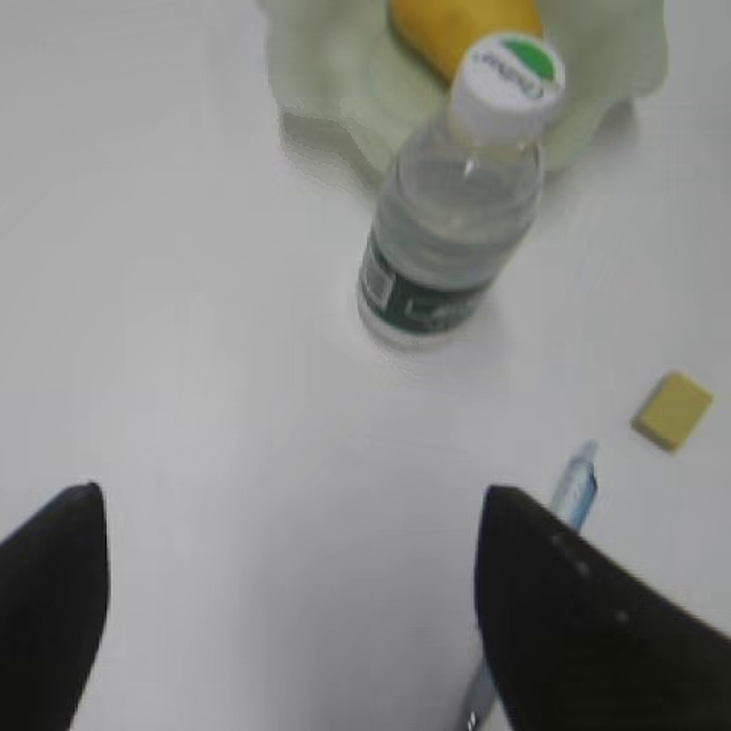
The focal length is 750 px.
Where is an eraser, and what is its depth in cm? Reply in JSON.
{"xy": [673, 411], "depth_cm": 34.7}
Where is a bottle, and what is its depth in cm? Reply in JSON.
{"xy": [448, 229], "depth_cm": 26.9}
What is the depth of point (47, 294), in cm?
38.7
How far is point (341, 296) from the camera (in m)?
0.383
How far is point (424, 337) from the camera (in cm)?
35.7
